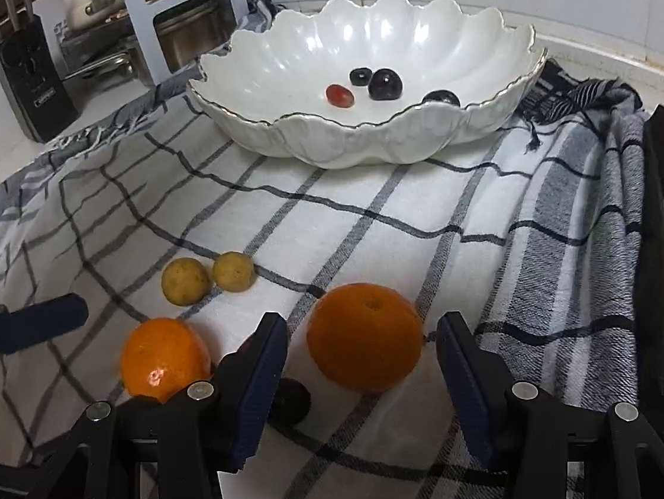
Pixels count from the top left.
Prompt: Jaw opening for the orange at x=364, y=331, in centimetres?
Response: About 4.5 cm.

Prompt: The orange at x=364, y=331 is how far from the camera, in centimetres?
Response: Maybe 12.9 cm.

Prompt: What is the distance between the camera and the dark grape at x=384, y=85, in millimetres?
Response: Around 286 mm.

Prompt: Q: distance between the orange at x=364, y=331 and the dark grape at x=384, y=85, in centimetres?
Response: About 21.9 cm, straight-line.

